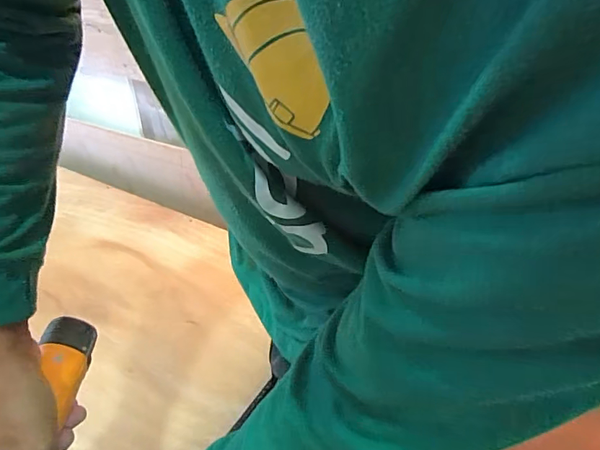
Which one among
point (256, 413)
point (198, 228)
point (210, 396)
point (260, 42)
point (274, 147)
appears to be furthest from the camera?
point (198, 228)

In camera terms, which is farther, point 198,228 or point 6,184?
point 198,228

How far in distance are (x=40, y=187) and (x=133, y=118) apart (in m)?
0.896

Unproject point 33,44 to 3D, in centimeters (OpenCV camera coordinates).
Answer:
(-18.8, -12.6, 29.3)

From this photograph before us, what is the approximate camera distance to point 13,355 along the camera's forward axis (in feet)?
0.891

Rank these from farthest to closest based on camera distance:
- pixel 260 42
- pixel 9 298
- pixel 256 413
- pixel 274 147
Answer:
pixel 256 413 > pixel 9 298 > pixel 274 147 > pixel 260 42

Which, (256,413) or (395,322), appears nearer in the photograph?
(395,322)

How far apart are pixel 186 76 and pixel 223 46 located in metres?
0.034

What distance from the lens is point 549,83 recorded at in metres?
0.115

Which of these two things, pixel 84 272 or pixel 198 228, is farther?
pixel 198 228

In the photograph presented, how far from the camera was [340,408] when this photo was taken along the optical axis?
30.4 cm

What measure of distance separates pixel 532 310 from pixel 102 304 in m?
0.684

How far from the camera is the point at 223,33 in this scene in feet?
0.638

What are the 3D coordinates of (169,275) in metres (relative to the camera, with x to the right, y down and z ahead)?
(-0.251, 0.096, 0.788)

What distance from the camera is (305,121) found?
18.1 cm

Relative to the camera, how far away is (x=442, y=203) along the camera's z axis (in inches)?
6.11

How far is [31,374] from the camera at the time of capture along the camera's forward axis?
27.8 centimetres

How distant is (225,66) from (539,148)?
0.433ft

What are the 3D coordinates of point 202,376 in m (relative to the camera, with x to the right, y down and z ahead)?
(-0.142, 0.218, 0.590)

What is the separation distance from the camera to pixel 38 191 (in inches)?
11.91

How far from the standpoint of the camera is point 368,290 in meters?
0.231

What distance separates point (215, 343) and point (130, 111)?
2.464ft

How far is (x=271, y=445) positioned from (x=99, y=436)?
0.296 metres
